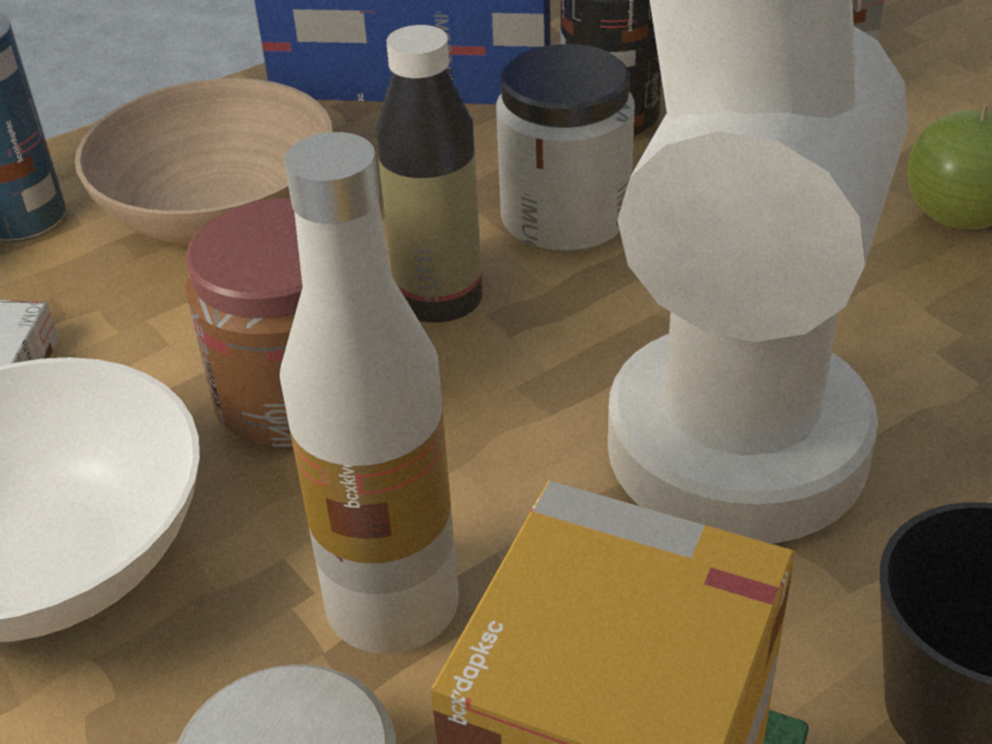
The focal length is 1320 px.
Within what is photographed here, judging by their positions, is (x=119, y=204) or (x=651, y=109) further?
(x=651, y=109)

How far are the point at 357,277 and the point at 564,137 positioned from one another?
0.983ft

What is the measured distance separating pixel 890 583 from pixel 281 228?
32.5 cm

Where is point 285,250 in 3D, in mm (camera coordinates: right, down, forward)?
(-100, -58, 626)

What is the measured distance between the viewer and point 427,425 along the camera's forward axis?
1.640 ft

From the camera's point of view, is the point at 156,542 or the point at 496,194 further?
the point at 496,194

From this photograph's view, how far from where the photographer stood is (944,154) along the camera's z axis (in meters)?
0.749

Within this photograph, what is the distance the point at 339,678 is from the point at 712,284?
0.214 meters

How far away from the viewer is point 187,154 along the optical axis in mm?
859

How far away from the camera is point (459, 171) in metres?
0.682

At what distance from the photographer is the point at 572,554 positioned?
1.095 ft

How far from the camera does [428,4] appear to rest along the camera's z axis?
2.859 feet

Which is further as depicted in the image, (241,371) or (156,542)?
(241,371)

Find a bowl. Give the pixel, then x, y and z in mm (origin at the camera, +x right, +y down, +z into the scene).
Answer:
(195, 152), at (-196, -143, 860)

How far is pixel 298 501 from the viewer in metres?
0.640

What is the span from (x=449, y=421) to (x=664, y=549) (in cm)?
35.1

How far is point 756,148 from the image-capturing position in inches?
18.92

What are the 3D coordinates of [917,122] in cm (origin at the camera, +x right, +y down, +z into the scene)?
(28.0, -16.5, 87.7)
